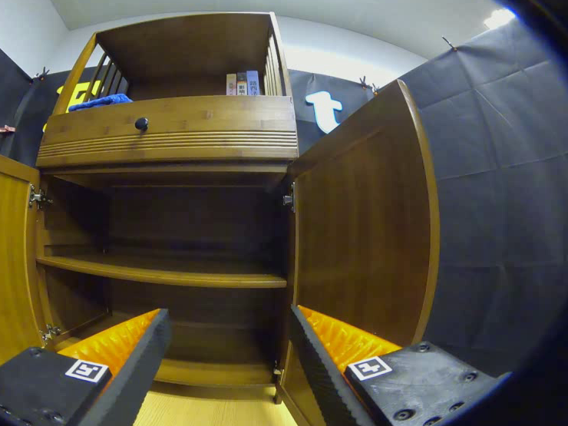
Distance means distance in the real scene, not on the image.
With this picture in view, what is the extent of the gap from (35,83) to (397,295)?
173.4cm

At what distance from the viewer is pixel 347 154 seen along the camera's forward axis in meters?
0.26

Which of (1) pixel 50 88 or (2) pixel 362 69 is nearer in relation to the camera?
(1) pixel 50 88

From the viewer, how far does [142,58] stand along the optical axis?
2.086 feet

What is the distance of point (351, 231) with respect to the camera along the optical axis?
253 mm

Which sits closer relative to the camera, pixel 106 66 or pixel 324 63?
pixel 106 66

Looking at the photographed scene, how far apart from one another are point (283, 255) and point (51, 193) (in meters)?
0.56

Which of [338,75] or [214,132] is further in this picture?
[338,75]

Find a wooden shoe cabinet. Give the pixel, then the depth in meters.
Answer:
(167, 127), 0.395 meters

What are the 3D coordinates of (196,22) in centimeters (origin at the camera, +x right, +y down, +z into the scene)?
(-23.2, -69.3, 52.2)

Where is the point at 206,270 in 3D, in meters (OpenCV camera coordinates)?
(-0.162, 0.143, 0.494)

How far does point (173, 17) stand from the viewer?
1.563 ft

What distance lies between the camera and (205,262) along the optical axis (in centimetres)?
61.4

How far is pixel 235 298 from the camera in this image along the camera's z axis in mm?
746

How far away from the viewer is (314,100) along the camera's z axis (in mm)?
1130

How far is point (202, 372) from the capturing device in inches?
16.41

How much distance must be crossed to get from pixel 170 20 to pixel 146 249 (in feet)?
2.89

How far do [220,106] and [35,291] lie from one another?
607 millimetres
